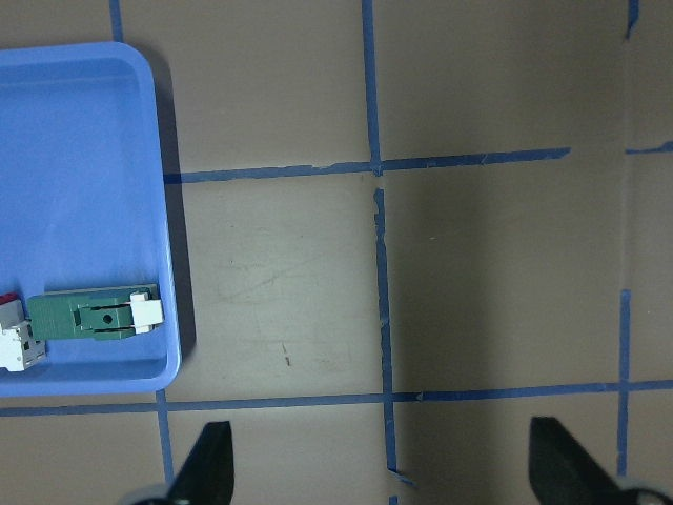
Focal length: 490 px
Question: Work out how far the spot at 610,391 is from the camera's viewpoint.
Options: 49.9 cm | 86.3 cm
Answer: 49.9 cm

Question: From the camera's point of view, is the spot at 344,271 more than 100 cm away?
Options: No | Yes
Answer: No

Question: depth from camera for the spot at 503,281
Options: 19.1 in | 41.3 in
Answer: 19.1 in

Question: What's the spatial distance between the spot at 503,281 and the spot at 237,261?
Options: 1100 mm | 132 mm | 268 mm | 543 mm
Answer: 268 mm

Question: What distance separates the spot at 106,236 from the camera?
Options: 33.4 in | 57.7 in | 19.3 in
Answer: 19.3 in

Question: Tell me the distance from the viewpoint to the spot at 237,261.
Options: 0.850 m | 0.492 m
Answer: 0.492 m

